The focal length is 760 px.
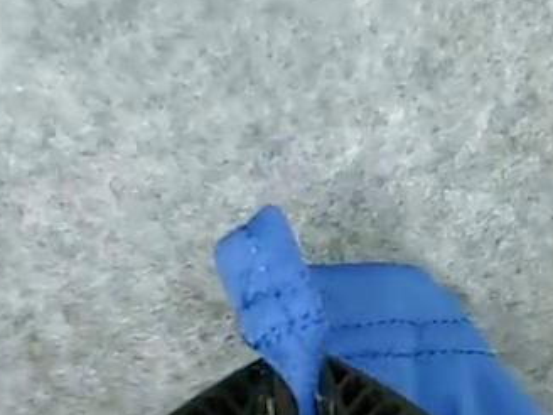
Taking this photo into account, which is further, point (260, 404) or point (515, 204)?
point (515, 204)

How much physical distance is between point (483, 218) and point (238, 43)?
2.67 inches

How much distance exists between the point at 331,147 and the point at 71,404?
0.287 feet

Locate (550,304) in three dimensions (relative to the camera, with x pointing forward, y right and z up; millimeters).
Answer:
(177, 65, -23)

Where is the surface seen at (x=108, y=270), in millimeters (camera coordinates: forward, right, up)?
(181, -39, -15)

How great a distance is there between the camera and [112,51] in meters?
0.17

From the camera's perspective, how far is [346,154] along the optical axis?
17.5cm

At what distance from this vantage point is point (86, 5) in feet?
0.57

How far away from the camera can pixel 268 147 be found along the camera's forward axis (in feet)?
0.58

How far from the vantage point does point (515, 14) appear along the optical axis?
0.17 meters

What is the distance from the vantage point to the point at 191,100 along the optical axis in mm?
175

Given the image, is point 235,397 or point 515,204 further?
point 515,204

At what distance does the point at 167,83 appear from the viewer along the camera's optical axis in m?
0.17

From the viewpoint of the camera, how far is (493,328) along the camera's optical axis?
7.07 inches

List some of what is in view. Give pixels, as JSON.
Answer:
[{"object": "blue shirt", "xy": [405, 361]}]

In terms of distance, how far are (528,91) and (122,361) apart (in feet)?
0.37

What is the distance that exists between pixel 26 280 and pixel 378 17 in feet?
0.33
